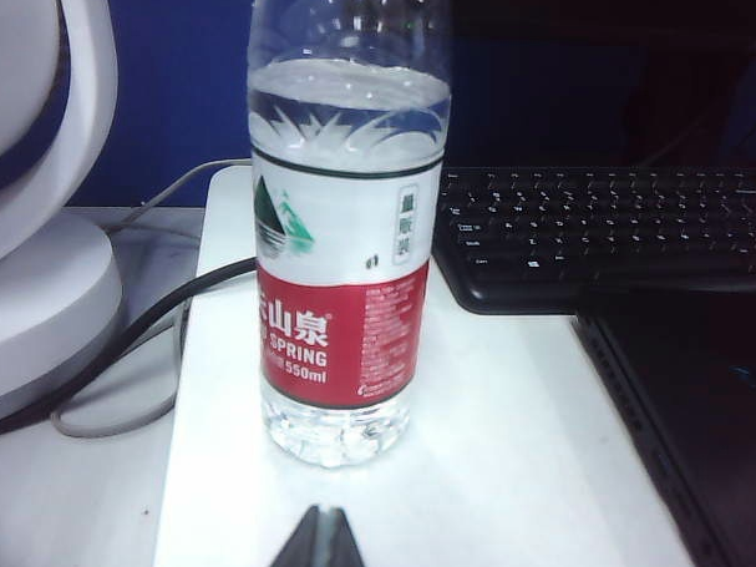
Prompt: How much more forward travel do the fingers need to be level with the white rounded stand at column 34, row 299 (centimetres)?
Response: 16.2 centimetres.

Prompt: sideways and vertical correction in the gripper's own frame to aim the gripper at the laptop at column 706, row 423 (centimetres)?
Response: Right: 13.5 centimetres, down: 7.5 centimetres.

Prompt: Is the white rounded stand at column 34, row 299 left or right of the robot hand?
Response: Left.

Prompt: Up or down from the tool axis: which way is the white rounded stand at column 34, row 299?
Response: Down.

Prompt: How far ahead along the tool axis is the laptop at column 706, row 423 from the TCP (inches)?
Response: 4.1 inches.

